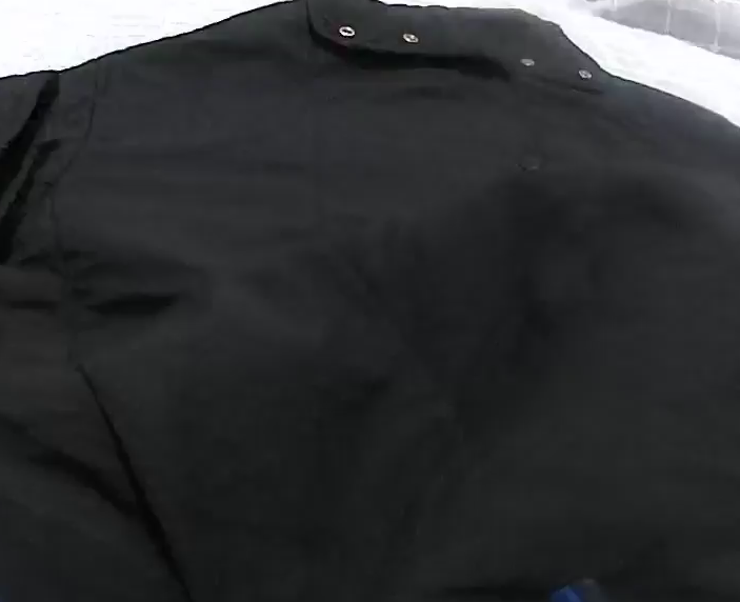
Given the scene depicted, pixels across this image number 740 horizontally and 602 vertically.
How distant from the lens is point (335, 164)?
11.72 inches

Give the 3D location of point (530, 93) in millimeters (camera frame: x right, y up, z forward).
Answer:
(104, 134, 392)

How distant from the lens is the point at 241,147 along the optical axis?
0.298 m

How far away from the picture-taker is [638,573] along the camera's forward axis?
0.448 ft

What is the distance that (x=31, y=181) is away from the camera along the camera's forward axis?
10.26 inches

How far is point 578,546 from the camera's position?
140 mm

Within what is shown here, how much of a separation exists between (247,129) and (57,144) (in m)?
0.093

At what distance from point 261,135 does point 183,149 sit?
0.039 m

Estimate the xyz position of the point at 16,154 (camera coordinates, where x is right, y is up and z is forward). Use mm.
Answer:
(-161, 75, 266)

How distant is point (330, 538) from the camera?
15.4 centimetres

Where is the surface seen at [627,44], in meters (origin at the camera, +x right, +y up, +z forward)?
(0.292, 0.292, 0.646)

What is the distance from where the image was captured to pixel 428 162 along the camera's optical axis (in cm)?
31.2

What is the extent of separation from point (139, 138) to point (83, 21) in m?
0.256

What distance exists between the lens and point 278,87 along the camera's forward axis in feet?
1.130

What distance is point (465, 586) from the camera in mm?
137

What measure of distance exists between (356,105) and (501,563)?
264mm
